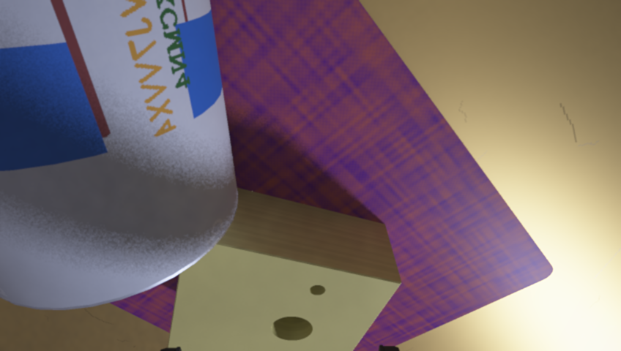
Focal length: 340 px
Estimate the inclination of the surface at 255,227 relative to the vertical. 0 deg
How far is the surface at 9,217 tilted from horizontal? 8 deg
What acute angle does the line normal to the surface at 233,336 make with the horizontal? 90 deg
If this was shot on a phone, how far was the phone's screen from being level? 34 deg
